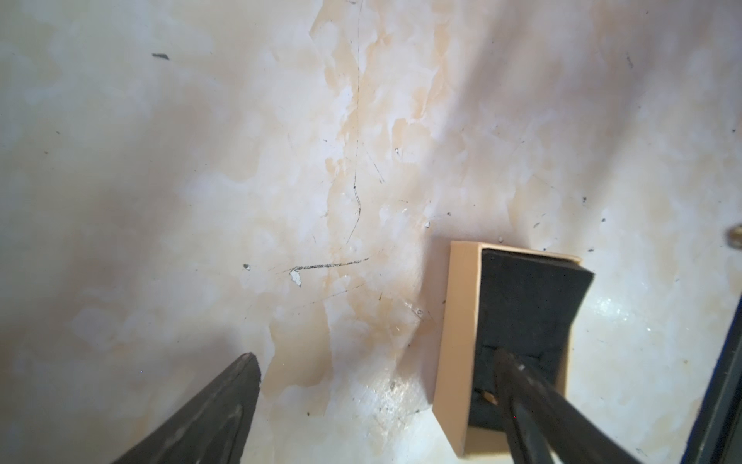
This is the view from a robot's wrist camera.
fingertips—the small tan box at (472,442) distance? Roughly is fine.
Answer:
0.05 m
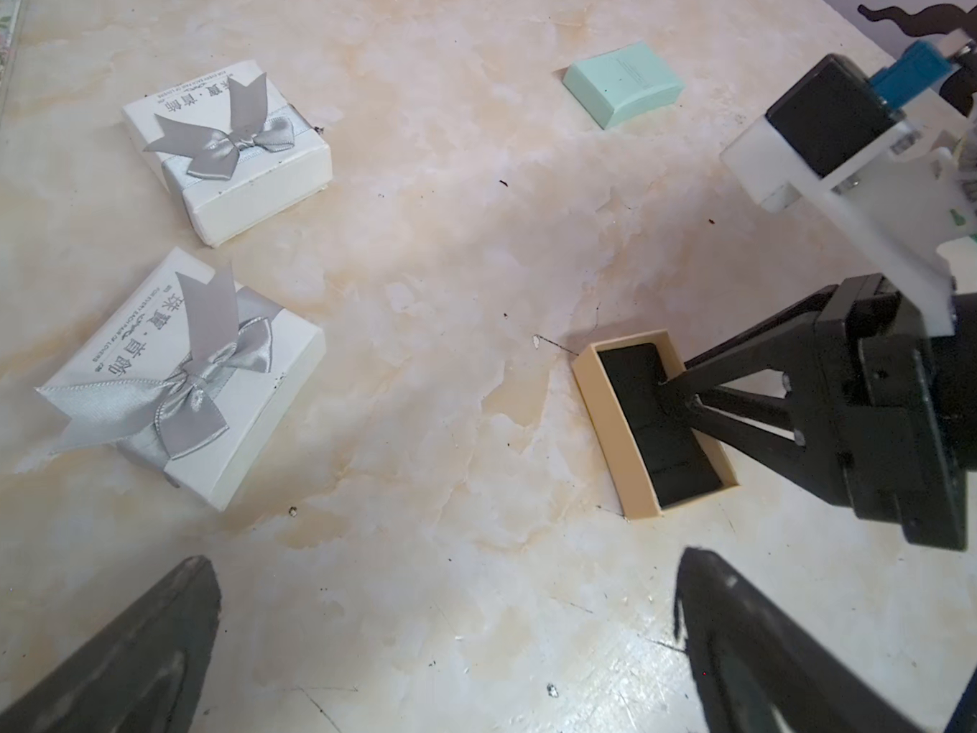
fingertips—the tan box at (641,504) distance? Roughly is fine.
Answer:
0.16 m
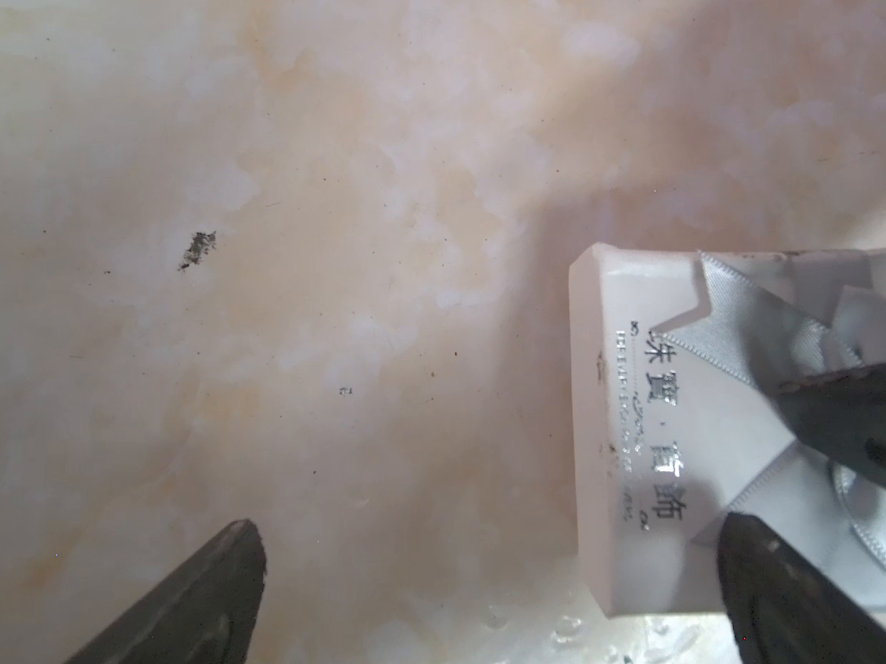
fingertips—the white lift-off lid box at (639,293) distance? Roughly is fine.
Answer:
0.06 m
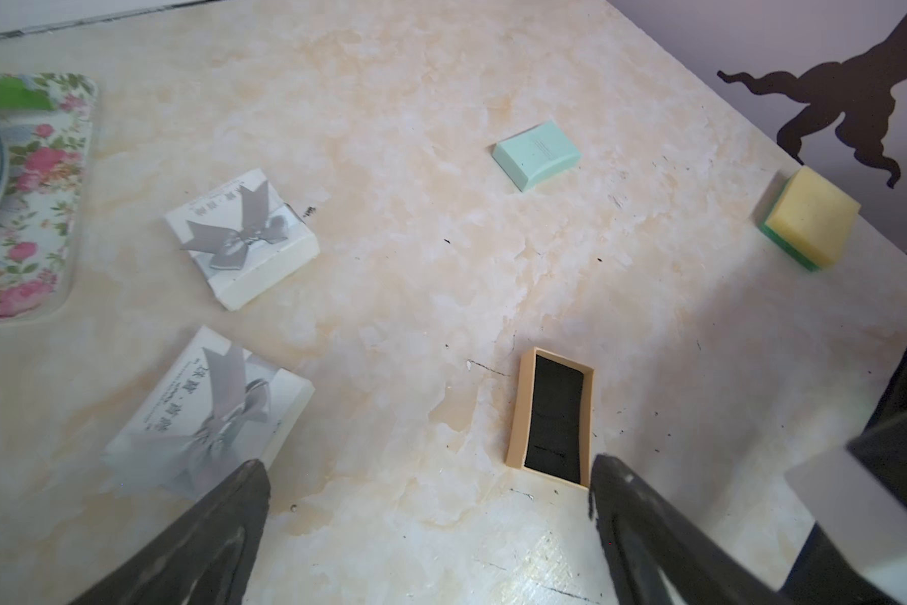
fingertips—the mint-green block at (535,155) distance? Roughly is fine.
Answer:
0.32 m
